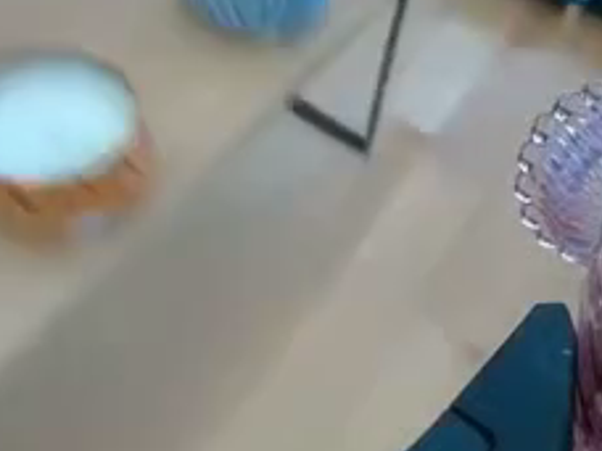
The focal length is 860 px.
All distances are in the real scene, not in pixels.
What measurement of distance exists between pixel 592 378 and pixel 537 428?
0.016 meters

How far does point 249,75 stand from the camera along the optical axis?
0.364 meters

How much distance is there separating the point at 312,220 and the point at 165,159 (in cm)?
17.8

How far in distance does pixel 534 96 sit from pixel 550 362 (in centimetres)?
52.4

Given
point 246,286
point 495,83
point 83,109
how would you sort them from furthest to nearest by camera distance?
point 495,83
point 246,286
point 83,109

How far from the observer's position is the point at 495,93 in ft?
1.883

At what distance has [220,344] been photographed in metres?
0.458

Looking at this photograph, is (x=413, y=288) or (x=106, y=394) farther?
(x=413, y=288)

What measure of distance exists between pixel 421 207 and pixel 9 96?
0.268m

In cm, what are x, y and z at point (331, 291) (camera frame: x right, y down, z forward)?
(1.9, 3.6, 48.1)

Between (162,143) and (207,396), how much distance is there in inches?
6.03

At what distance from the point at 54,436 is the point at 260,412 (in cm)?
9.1

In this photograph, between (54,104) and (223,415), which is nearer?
(54,104)

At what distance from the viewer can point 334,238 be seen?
499 mm

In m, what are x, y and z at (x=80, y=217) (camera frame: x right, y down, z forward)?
(-0.069, -0.003, 0.308)

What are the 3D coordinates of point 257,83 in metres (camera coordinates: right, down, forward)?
(-0.016, -0.059, 0.362)

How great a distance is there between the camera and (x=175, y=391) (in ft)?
1.456

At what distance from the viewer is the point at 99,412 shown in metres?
0.435

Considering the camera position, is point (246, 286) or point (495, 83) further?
point (495, 83)

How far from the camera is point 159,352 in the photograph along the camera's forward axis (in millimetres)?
454

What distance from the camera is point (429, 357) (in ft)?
1.520

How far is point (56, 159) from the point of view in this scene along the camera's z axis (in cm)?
29.4

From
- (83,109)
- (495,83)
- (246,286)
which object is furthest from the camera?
(495,83)
